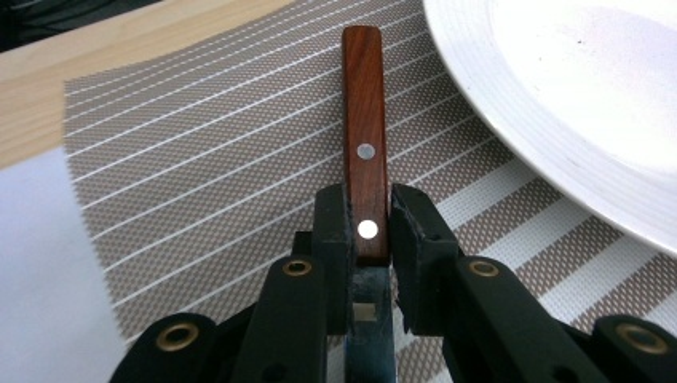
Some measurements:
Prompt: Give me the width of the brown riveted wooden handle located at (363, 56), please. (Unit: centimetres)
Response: Around 1.1 cm.

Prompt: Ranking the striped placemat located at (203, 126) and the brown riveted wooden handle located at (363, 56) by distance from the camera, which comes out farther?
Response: The striped placemat.

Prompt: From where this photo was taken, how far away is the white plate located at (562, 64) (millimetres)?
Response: Around 150 mm.

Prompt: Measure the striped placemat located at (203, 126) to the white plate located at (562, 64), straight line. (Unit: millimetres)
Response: Around 156 mm.

